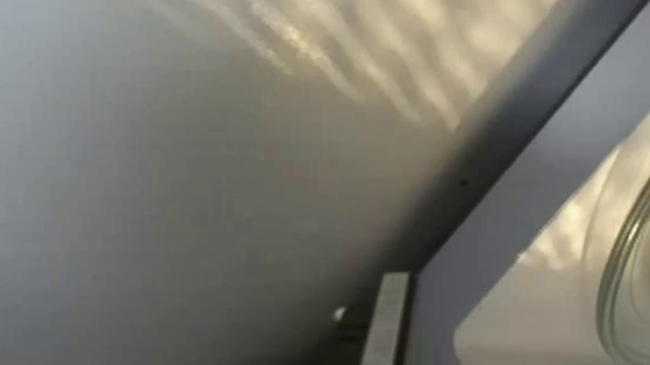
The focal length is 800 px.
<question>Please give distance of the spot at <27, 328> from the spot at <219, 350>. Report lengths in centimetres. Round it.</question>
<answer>7 cm</answer>
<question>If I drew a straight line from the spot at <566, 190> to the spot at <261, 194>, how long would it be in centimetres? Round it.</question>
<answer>10 cm</answer>
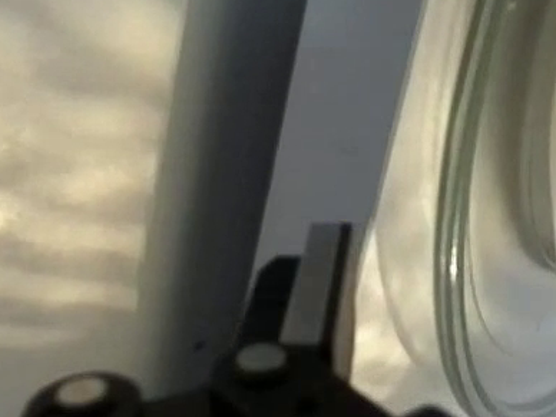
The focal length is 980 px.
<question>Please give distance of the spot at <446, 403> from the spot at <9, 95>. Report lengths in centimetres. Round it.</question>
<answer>13 cm</answer>
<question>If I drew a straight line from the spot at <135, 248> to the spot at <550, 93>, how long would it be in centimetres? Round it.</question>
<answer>9 cm</answer>
